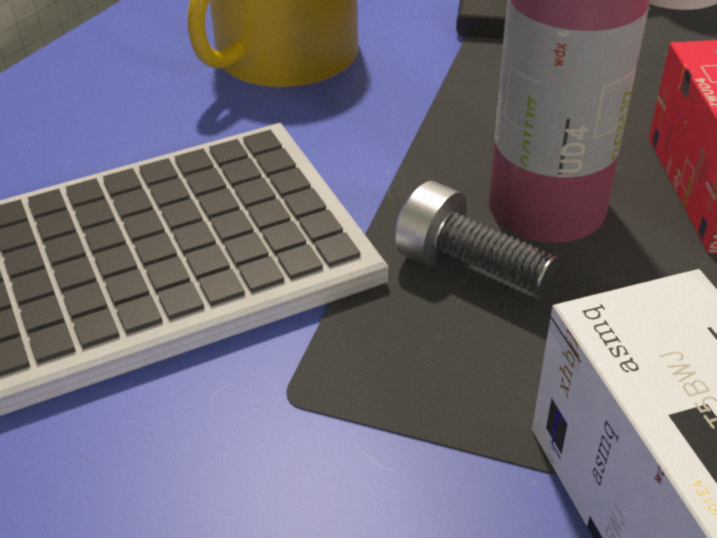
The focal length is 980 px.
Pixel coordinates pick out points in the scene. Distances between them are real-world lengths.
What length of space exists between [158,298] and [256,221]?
63mm

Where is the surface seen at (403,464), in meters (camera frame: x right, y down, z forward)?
(0.018, 0.077, 0.384)

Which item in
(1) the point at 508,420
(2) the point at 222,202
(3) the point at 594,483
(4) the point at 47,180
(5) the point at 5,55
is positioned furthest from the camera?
(5) the point at 5,55

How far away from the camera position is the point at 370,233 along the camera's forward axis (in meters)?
0.49

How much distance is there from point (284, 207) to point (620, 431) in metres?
0.22

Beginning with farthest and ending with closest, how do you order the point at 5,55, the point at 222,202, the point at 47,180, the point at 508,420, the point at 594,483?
the point at 5,55 > the point at 47,180 > the point at 222,202 > the point at 508,420 > the point at 594,483

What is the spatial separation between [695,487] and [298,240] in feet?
0.74

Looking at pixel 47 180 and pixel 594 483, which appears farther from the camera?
pixel 47 180

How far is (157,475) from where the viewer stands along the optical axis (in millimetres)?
382

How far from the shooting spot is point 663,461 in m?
0.29

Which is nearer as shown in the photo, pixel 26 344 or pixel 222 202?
pixel 26 344

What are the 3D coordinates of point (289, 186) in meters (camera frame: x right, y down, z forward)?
(-0.035, -0.041, 0.487)

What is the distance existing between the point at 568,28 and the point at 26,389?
0.27 meters

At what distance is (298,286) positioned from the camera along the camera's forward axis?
0.44 metres

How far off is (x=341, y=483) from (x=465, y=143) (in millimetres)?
233

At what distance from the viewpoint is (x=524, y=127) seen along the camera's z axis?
0.44 metres

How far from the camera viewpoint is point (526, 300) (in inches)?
17.67

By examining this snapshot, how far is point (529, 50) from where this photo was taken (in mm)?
418

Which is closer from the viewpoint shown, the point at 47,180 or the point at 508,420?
the point at 508,420

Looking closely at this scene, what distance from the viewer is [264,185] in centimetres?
48.8

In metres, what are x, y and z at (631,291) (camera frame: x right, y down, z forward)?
(0.098, 0.008, 0.349)

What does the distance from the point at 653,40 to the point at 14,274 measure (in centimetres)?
41.4

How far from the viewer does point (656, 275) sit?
460mm
